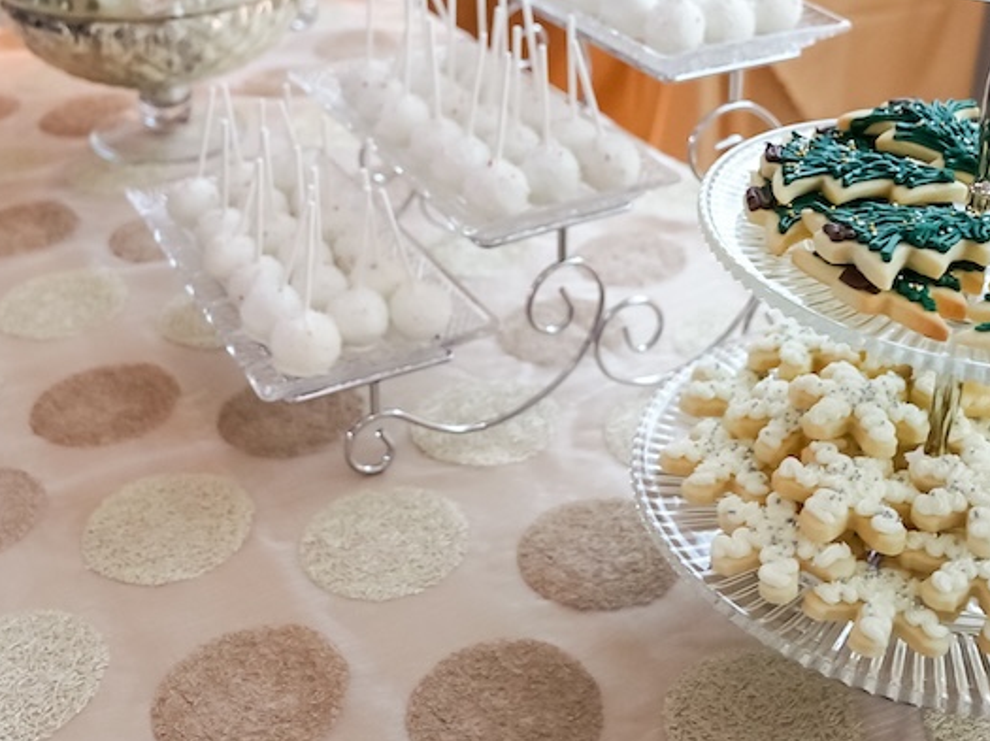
**Question:** As seen in the photo, which lies farther from the camera: the footed glass bowl or the glass tier plate at [825, 636]?
**Answer:** footed glass bowl

**Question:** As seen in the photo, which lies farther from the camera: the bottom tier of cookies at [911, 517] or the rectangular white tray at [632, 48]?
**Answer:** rectangular white tray

**Question:** As seen in the photo, which lies farther from the camera: the spot at pixel [436, 459] or the spot at pixel [131, 10]?
**Answer:** spot at pixel [131, 10]

**Question:** What's the camera depth reading for the spot at pixel [538, 506] (cm)?
**Answer:** 102.2

**Question:** The spot at pixel [287, 461] — depth (cm)?
**Answer:** 105.8

